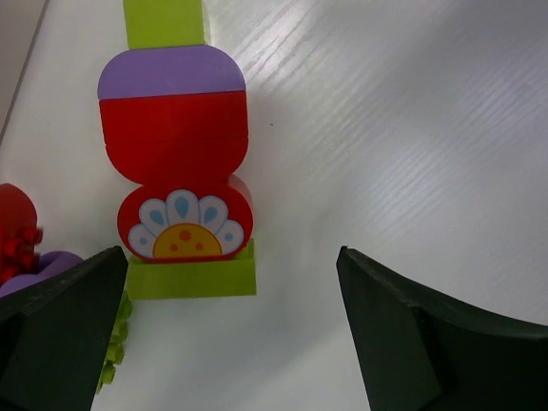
The longest measurement of the purple lego at [183, 70] is around 2 in.
From the viewpoint of this photo, the green lego at [166, 21] is 6 in away.
